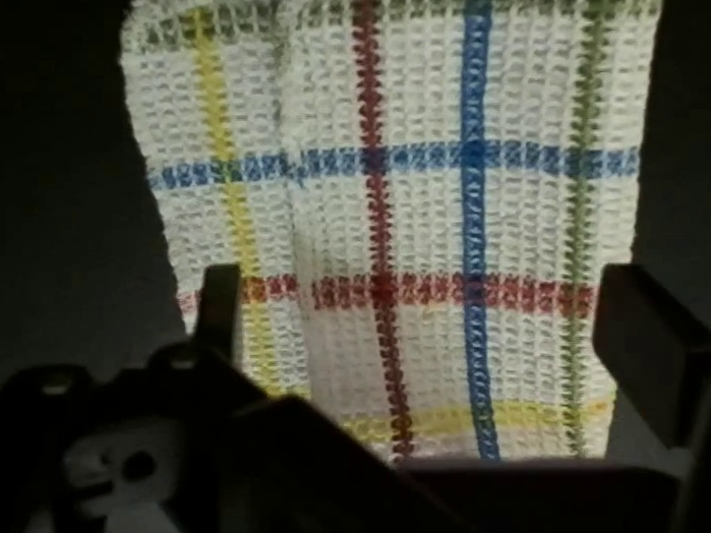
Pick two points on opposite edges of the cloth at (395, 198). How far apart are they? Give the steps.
Physical size ≈ 14.4 cm
Edges: (155, 196), (636, 201)
Size in the image = √((636 − 155)² + (201 − 196)²) = 481 px
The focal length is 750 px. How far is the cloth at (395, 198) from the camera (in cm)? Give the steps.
Depth = focal length × physical size ÷ size in the image = 750 × 14.4 ÷ 481 = 22.5 cm
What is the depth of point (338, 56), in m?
0.209
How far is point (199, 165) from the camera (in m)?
0.228
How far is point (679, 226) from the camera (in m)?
0.230
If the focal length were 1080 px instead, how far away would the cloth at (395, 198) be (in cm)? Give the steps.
Depth = focal length × physical size ÷ size in the image = 1080 × 14.4 ÷ 481 = 32.3 cm
